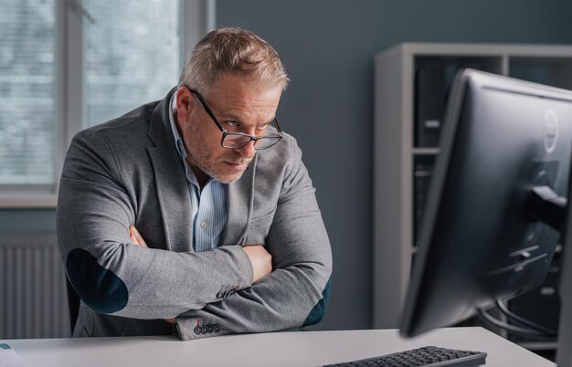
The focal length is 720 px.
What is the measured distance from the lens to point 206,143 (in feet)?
5.35

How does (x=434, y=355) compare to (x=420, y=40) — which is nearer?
(x=434, y=355)

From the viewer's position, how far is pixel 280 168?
1804mm

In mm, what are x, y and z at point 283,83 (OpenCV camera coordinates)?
(-5, -232, 1666)

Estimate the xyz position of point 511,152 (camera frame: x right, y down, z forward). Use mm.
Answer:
(275, -39, 880)

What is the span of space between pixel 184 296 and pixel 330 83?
6.63 feet

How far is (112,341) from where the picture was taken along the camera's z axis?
1376mm

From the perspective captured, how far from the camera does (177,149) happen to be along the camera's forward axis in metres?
1.68

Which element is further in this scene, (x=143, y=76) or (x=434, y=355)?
(x=143, y=76)

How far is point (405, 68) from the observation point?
9.61ft

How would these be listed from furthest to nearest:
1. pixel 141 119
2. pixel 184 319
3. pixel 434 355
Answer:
1. pixel 141 119
2. pixel 184 319
3. pixel 434 355

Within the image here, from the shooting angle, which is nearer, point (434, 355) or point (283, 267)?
point (434, 355)

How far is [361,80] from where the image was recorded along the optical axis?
3316 mm

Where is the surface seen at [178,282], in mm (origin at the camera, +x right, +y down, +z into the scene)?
(-216, 200, 1449)

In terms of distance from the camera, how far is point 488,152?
2.76 ft

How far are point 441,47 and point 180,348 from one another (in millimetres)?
2023

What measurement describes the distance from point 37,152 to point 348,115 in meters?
1.43

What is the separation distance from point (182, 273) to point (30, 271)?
1.95 m

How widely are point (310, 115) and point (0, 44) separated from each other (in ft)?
4.68

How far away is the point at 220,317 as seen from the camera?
1446 mm

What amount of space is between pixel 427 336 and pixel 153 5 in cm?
238

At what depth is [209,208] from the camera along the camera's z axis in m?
1.71

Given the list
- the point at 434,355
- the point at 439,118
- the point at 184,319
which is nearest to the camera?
the point at 434,355
